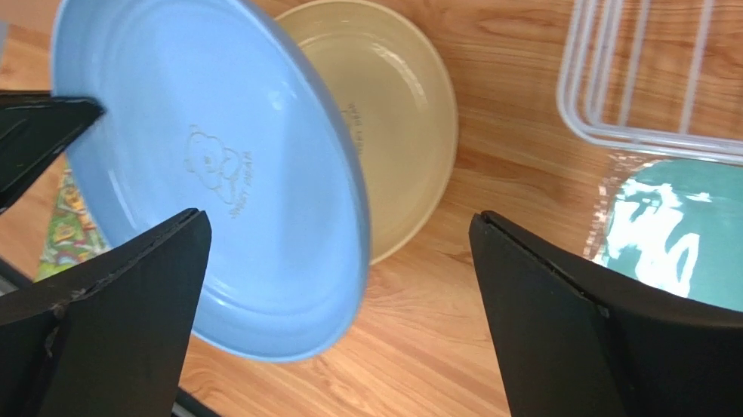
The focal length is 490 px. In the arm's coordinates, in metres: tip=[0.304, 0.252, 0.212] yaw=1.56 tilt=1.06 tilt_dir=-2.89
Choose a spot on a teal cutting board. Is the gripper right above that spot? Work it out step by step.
Teal cutting board: pixel (700, 236)
Going straight down, the gripper lands at: (365, 222)
Error right in the image ~ 0.128 m
Error up in the image ~ -0.009 m
Image right, in the arm's axes = (cos(yaw), sin(yaw)) = (cos(1.56), sin(1.56)) = (0.011, 1.000)
Image up, in the arm's axes = (-sin(yaw), cos(yaw)) = (-1.000, 0.011)
Move = error right * image right + error up * image up = 0.128 * (0.011, 1.000) + (-0.009) * (-1.000, 0.011) = (0.010, 0.128) m
New position = tip + move = (0.304, 0.252) + (0.010, 0.128) = (0.314, 0.380) m
Length of the move = sqrt(0.010**2 + 0.128**2) = 0.128 m
Lined up (within 0.02 m)? 0.128 >= 0.02, so no
